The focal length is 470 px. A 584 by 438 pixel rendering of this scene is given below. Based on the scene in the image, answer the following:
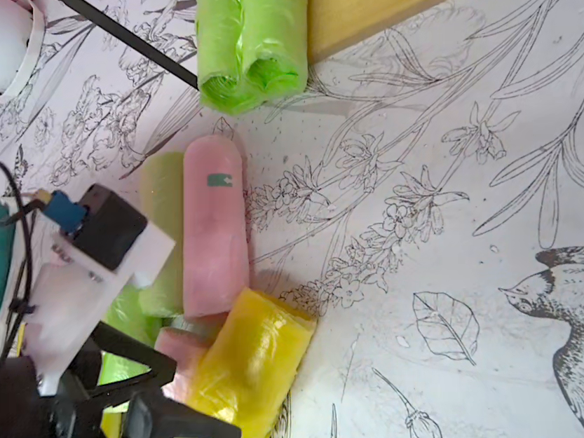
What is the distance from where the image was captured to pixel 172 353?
0.354 meters

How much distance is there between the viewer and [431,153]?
1.036ft

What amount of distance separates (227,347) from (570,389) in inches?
7.85

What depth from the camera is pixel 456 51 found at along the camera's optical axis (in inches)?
12.66

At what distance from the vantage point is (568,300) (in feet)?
0.834

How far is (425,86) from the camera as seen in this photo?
1.078 feet

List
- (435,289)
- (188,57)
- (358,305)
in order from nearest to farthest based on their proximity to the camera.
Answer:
1. (435,289)
2. (358,305)
3. (188,57)

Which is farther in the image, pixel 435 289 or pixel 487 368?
pixel 435 289

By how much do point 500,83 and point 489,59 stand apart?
1.8 centimetres

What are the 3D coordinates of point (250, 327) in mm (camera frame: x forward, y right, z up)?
(315, -28, -67)

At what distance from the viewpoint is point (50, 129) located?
25.29 inches

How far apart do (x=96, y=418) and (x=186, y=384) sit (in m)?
0.133

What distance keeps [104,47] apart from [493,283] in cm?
54.5

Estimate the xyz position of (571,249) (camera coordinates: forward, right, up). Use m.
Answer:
(0.258, 0.149, -0.015)

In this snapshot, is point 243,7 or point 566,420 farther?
point 243,7

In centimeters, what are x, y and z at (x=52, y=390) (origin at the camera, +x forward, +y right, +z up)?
(22.8, -11.8, -7.9)

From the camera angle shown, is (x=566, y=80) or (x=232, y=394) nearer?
(x=566, y=80)

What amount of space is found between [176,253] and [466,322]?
0.226 meters

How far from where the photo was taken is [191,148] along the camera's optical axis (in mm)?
392

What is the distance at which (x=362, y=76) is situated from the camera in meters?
0.361

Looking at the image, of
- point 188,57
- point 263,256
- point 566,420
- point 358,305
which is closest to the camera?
point 566,420

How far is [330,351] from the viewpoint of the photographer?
12.87 inches

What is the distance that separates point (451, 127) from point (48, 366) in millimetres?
267
